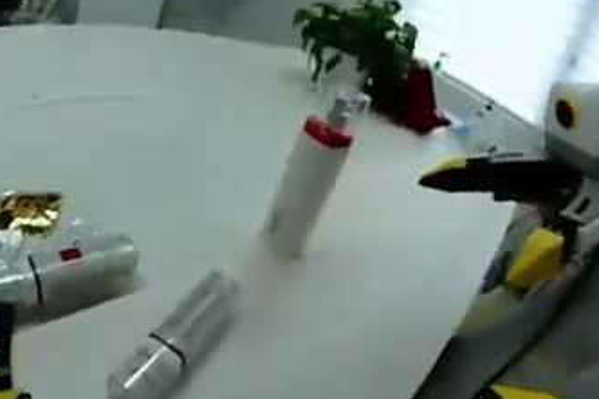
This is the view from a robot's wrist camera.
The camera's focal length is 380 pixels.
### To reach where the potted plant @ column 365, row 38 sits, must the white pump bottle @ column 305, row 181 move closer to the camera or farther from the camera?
Farther

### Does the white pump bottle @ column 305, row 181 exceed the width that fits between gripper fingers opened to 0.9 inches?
Yes

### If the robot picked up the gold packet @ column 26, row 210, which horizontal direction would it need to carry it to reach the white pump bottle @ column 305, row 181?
Right

